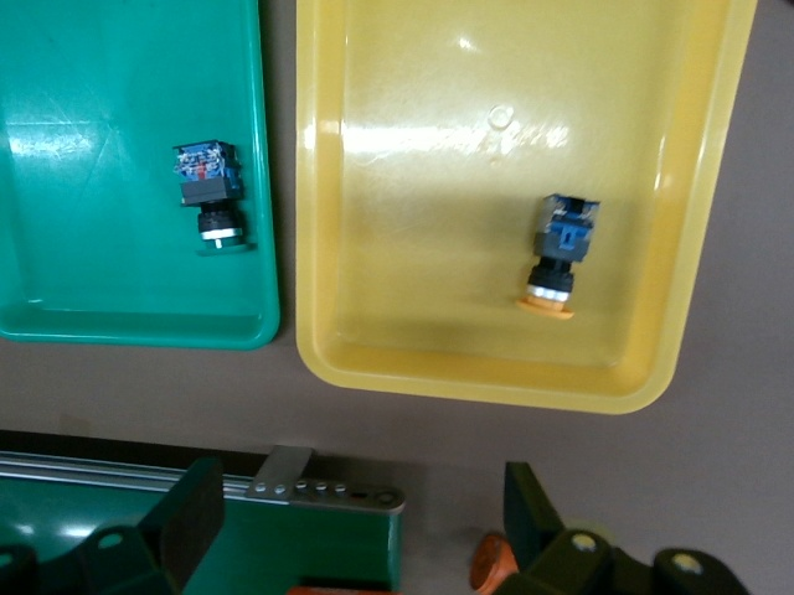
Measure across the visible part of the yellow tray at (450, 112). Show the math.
True span ~ 26.4 cm
Edges: (298, 206), (709, 206)
Span in pixels = 709 - 298 = 411 px
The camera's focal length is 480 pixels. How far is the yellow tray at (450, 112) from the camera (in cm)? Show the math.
Distance = focal length * true span / span in pixels = 480 * 26.4 / 411 = 30.8 cm
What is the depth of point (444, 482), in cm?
39.9
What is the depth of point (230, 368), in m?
0.40
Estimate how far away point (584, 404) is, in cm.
34.1
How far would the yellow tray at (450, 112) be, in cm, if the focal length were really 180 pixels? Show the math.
Distance = focal length * true span / span in pixels = 180 * 26.4 / 411 = 11.6 cm
